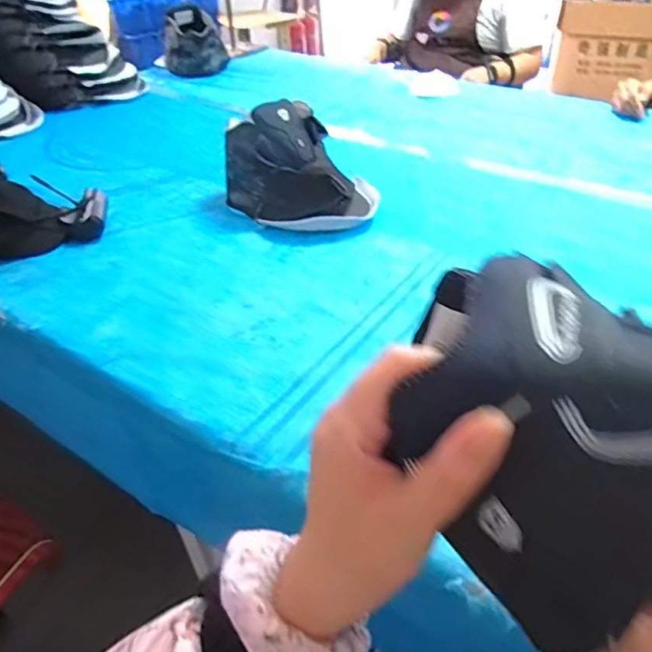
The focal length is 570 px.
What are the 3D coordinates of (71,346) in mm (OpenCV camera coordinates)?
(-304, 25, 715)

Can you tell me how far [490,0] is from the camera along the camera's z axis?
5.800 ft

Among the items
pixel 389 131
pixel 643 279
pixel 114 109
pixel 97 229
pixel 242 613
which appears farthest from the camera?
pixel 114 109

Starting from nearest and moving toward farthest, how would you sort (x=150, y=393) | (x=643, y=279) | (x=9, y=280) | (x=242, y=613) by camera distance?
(x=242, y=613), (x=150, y=393), (x=643, y=279), (x=9, y=280)

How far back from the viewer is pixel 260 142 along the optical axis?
2.876ft

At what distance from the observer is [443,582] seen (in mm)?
439

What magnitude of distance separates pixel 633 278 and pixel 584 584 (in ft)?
2.09

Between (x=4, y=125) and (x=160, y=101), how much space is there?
360 mm

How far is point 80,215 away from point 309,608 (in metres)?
0.82

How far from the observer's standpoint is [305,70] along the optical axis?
5.107ft

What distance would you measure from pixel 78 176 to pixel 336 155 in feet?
1.67

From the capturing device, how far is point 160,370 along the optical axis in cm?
66.4

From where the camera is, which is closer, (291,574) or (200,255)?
(291,574)

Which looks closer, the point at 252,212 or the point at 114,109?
the point at 252,212

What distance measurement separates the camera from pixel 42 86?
1414 millimetres

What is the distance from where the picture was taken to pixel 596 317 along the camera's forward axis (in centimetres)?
20.9

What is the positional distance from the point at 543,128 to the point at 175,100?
36.44 inches

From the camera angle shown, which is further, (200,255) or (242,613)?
(200,255)

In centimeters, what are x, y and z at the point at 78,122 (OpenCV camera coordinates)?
(-57.9, -47.8, 139.2)

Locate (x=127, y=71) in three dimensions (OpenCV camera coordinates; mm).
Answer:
(-500, -645, 1491)

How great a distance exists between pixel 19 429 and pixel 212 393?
54.72 inches

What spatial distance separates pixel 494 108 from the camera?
49.15 inches

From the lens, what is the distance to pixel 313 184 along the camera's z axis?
84.2 centimetres
